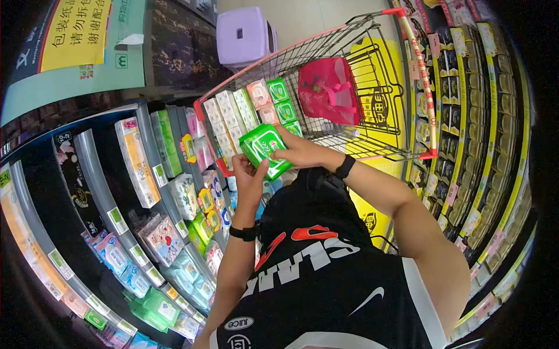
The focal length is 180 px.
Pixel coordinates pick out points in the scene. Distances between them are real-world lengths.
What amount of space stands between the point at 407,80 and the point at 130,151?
1.644 metres

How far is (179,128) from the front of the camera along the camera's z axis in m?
0.733

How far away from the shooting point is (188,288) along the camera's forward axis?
59.3 centimetres

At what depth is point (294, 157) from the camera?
0.367m

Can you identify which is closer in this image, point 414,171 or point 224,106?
point 224,106

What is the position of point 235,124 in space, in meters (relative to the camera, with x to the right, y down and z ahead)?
(-0.139, -0.172, 0.695)

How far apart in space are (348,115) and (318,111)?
0.143m

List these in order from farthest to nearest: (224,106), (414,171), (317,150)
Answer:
1. (414,171)
2. (224,106)
3. (317,150)

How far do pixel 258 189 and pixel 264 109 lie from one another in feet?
1.773

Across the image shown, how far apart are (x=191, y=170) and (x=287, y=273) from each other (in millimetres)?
693

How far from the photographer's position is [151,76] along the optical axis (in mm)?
431

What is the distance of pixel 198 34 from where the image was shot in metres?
0.691

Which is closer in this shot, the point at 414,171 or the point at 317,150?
the point at 317,150

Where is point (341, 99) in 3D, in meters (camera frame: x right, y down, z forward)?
(0.299, -0.281, 0.668)

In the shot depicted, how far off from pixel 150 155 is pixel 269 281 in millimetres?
546

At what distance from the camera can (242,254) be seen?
390 millimetres

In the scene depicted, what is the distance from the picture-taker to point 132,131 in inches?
17.44

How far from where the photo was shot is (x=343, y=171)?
1.160ft

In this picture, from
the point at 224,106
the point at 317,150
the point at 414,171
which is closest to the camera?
the point at 317,150

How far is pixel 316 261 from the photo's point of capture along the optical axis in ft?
0.839

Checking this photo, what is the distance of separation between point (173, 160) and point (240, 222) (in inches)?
20.90

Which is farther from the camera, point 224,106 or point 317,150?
point 224,106

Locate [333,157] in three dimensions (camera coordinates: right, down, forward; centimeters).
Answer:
(13.3, -2.1, 35.9)
